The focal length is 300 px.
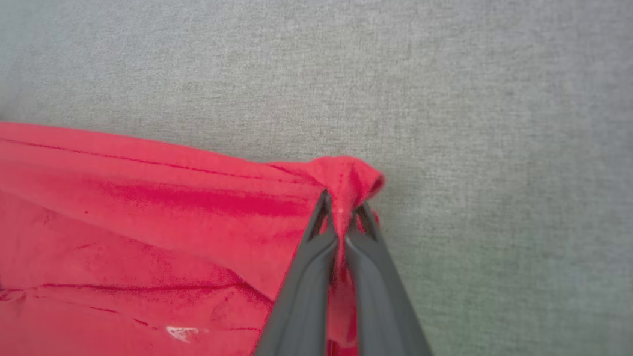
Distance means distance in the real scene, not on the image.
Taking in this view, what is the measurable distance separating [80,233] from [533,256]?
0.25 m

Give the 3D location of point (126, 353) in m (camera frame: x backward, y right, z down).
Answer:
(-0.166, -0.105, 0.097)

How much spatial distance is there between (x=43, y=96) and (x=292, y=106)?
236mm

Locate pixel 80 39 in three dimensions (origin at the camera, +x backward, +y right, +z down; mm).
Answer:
(-258, -200, -118)

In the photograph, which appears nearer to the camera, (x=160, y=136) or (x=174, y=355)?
(x=174, y=355)

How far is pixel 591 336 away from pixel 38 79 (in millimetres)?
412

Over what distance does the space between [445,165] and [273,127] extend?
0.09 metres

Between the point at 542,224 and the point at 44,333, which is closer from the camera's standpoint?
the point at 542,224

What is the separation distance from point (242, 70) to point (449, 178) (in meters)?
0.13

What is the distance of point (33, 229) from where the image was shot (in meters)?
0.21

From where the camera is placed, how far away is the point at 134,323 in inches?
6.60

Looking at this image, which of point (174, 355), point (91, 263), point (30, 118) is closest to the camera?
point (174, 355)

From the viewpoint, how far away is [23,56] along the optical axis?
29.1 centimetres

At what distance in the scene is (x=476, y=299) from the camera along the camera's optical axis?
117mm

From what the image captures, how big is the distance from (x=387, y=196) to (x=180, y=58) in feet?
0.55

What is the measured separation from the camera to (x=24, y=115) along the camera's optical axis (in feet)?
0.85

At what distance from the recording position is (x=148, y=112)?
202 millimetres

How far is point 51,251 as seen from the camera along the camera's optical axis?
0.20 meters

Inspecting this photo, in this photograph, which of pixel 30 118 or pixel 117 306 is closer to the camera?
pixel 117 306

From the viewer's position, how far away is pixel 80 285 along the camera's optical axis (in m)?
0.19

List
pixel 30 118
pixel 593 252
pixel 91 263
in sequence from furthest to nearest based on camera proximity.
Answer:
1. pixel 30 118
2. pixel 91 263
3. pixel 593 252

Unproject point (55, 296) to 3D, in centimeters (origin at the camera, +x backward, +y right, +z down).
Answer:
(-19.4, -16.6, 7.6)

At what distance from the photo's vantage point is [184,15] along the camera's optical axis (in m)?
0.22
